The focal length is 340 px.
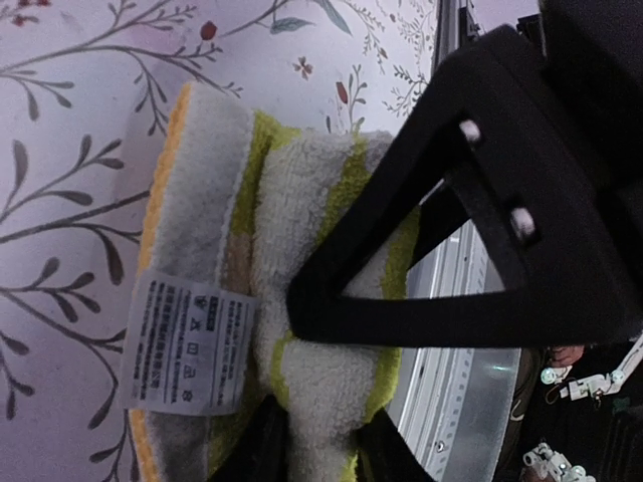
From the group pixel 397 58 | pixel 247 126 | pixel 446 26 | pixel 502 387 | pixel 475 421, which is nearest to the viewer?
pixel 247 126

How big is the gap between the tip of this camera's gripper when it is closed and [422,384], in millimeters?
136

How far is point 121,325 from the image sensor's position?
73 millimetres

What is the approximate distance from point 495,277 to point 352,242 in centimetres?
33.6

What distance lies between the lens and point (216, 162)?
7.8cm

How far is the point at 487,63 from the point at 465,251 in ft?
0.773

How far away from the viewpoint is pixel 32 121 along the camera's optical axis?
0.186ft

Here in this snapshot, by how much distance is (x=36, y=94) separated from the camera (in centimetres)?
5.7

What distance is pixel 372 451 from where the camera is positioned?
0.064 metres

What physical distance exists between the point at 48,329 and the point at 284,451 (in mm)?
64

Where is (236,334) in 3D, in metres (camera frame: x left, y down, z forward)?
(0.020, 0.024, 0.081)

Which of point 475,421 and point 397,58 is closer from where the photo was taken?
point 397,58

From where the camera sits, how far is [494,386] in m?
0.384

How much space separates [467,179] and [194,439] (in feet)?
0.299

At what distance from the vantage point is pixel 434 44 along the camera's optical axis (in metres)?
0.256

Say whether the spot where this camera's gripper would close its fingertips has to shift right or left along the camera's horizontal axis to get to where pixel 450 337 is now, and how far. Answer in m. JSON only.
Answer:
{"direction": "right", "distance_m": 0.024}

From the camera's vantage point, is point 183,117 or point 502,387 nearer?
point 183,117

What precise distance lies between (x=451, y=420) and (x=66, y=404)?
0.911ft

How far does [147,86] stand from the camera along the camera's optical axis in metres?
0.079

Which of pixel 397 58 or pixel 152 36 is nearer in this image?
pixel 152 36

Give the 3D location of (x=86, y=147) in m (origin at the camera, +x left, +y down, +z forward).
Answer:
(0.056, -0.022, 0.068)

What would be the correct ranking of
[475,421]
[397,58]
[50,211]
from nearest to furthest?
[50,211]
[397,58]
[475,421]

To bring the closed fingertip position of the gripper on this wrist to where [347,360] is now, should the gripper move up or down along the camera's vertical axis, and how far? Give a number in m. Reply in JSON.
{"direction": "up", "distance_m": 0.022}

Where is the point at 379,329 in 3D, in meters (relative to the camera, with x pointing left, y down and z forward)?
(-0.013, 0.020, 0.070)

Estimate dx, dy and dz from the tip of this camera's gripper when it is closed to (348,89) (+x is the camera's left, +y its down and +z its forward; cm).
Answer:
(-1.3, -12.0, 5.6)

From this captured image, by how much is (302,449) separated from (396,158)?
73 mm

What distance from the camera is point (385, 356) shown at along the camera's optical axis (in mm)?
82
